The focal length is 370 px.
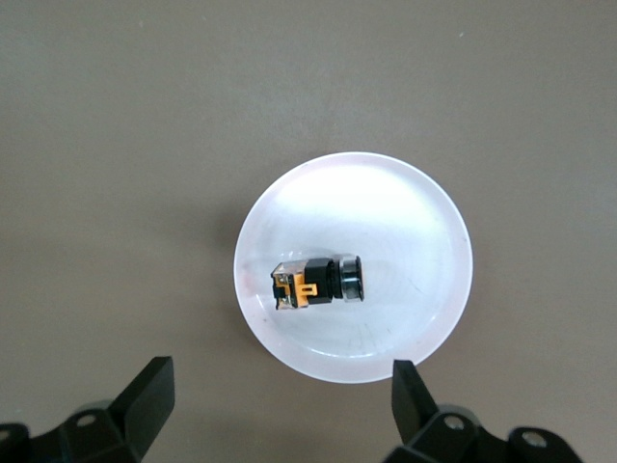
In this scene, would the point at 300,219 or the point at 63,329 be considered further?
the point at 63,329

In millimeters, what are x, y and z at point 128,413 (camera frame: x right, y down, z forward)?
(-56, 55, 113)

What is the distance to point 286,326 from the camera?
0.313 metres

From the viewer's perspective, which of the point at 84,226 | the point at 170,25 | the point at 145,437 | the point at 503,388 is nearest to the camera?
the point at 145,437

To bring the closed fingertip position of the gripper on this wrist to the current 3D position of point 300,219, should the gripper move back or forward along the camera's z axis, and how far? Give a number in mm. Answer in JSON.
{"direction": "forward", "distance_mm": 134}

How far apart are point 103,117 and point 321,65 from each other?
17.5 centimetres

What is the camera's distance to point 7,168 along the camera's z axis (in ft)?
0.974

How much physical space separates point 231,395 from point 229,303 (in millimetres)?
86

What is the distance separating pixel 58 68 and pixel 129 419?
28.6 centimetres

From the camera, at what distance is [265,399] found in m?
0.329

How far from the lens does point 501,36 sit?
0.279m

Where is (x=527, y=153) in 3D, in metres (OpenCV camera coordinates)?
(0.172, -0.063, 0.293)

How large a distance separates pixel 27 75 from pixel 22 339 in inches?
8.60

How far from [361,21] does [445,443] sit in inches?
11.01

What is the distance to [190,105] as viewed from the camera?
0.946 ft

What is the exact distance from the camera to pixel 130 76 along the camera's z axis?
28.5 cm

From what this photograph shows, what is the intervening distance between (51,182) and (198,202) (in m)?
0.120

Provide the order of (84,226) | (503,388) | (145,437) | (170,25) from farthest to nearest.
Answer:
1. (503,388)
2. (84,226)
3. (170,25)
4. (145,437)

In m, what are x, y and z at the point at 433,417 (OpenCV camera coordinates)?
(0.036, 0.055, 0.110)

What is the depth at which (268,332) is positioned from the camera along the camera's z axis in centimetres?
30.8

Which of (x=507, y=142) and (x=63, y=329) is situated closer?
(x=507, y=142)

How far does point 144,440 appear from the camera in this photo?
4.84 inches

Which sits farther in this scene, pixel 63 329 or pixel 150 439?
pixel 63 329

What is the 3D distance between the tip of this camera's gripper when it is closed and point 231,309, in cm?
16.2

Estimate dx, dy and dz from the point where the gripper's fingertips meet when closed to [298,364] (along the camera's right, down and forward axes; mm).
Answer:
(1, 49, 145)

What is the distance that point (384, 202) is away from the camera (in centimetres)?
29.4

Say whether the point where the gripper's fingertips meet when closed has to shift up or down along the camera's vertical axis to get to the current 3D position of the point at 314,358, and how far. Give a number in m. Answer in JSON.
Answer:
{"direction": "down", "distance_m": 0.045}
